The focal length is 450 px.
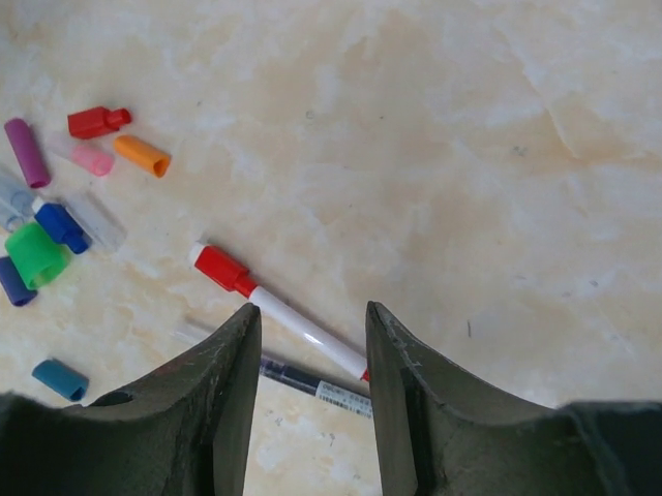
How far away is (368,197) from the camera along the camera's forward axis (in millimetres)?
217

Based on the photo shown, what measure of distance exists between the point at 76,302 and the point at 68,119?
10.4 centimetres

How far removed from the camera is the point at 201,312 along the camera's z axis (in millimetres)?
238

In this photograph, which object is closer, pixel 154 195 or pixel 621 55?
pixel 621 55

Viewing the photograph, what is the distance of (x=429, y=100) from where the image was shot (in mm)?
211

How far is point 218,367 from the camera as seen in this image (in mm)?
90

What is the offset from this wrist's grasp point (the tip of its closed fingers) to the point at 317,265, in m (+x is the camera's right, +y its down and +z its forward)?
(-0.001, -0.013, 0.074)

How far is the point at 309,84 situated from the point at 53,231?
0.164 m

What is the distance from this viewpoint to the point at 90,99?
0.847 ft

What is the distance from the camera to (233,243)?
0.234 m

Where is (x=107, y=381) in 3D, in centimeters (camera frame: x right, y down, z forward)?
(-12.8, 7.6, 25.1)

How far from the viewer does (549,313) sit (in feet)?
0.645

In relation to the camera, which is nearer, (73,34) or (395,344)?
(395,344)

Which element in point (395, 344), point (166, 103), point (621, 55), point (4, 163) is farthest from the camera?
point (4, 163)

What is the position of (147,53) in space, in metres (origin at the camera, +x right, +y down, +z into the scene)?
(-0.103, -0.110, 0.249)

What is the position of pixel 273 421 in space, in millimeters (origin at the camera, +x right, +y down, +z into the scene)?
(-29, 88, 226)

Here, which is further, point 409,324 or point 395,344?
point 409,324

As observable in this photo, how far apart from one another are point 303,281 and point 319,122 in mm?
80

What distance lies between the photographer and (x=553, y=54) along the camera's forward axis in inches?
7.82

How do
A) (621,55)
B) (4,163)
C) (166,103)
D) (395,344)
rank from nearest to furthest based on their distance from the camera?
(395,344)
(621,55)
(166,103)
(4,163)

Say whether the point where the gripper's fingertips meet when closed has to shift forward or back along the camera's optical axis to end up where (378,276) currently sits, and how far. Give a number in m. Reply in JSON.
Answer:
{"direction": "forward", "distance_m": 0.067}

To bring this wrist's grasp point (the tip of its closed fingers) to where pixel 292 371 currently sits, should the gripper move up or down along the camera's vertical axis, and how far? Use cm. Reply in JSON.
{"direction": "down", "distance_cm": 3.9}

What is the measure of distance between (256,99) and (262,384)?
0.484 ft

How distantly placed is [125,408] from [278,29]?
0.215 meters

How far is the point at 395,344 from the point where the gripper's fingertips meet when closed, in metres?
0.048

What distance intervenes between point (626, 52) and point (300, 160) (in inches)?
5.98

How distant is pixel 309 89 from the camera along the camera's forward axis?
0.226 metres
